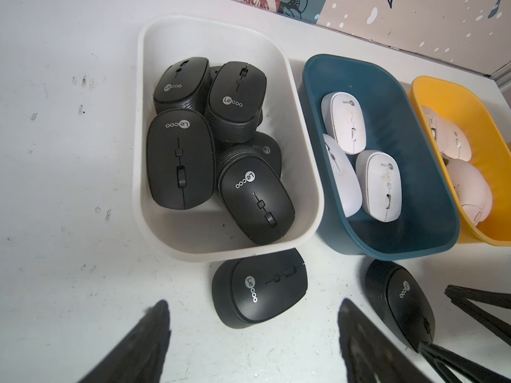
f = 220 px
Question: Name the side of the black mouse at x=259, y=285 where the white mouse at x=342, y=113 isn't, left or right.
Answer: left

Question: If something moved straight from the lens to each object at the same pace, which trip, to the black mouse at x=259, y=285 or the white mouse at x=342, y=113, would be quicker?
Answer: the black mouse

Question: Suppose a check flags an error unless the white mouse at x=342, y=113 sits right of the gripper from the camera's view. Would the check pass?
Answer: yes

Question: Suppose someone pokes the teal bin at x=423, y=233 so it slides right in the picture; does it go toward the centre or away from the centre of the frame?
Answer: away from the centre

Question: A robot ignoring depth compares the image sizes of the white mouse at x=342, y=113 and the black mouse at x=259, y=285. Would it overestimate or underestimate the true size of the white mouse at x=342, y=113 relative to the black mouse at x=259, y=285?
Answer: underestimate

